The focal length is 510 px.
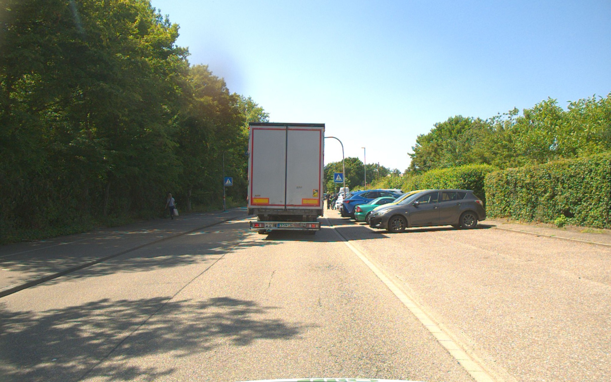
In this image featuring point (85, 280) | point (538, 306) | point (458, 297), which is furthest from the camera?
point (85, 280)

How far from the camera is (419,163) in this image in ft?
171

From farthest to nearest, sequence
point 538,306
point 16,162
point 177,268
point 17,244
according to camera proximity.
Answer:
point 17,244 → point 16,162 → point 177,268 → point 538,306

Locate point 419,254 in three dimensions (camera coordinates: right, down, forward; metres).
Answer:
(2.68, 1.56, 12.63)

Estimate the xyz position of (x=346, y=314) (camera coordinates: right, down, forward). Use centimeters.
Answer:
(47, 158, 677)

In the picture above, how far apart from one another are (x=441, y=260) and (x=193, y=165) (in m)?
31.7

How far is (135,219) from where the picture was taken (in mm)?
30813

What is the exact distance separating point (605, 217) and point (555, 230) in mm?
2015

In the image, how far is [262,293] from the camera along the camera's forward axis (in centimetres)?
828

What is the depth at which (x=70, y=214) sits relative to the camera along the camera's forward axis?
75.2ft

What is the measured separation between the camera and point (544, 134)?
20083mm

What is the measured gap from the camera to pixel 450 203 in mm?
18989

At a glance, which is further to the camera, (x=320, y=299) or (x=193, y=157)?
(x=193, y=157)

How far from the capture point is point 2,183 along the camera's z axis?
18.0m

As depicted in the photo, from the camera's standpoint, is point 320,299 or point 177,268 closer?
point 320,299

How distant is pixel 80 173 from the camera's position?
2368 cm

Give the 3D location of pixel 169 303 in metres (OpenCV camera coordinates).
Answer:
(-2.10, 1.64, 7.66)

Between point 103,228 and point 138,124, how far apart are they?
627 cm

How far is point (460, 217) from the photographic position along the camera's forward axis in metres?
19.0

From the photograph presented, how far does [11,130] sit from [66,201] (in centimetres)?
836

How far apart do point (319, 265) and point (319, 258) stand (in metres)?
1.15

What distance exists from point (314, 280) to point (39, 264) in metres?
8.13

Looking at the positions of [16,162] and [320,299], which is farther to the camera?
[16,162]
